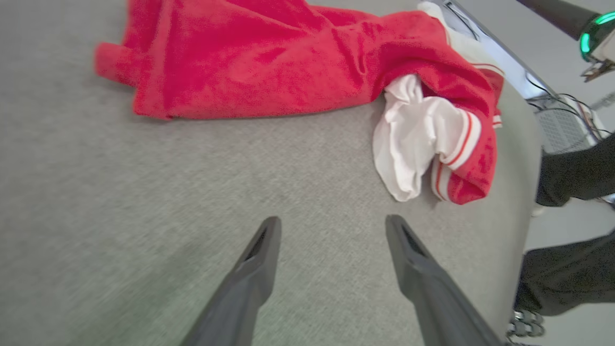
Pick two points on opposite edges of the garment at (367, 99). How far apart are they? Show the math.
Real size ≈ 26.4 cm
Edge pixels: (135, 89), (497, 105)
Size in the image = √((497 - 135)² + (105 - 89)²) = 362 px
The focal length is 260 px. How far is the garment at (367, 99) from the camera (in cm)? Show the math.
Distance from the camera = focal length · real size / size in the image = 260 · 26.4 / 362 = 19.0 cm
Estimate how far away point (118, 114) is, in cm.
16.2
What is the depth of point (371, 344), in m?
0.164
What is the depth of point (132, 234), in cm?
13.5
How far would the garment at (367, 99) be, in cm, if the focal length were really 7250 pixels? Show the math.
Distance from the camera = focal length · real size / size in the image = 7250 · 26.4 / 362 = 528.7 cm
